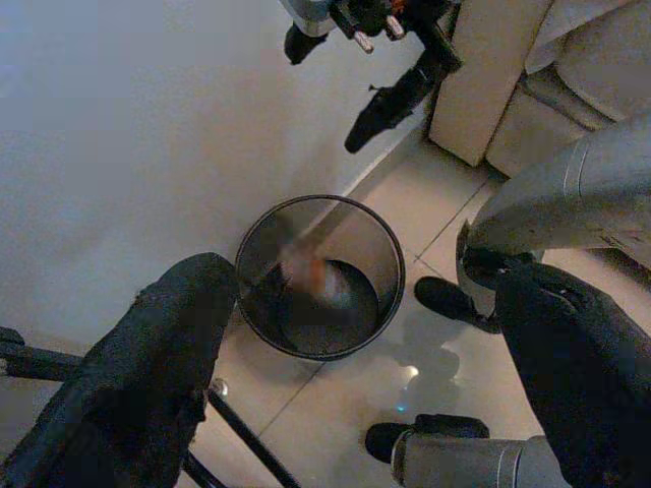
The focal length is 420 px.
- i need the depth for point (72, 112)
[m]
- 0.311 m
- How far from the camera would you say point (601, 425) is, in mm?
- 67 mm
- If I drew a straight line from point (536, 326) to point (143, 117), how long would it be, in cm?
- 37.0 cm
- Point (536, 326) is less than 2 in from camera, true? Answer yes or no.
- no
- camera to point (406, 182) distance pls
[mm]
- 883 mm
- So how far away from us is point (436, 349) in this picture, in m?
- 0.776 m
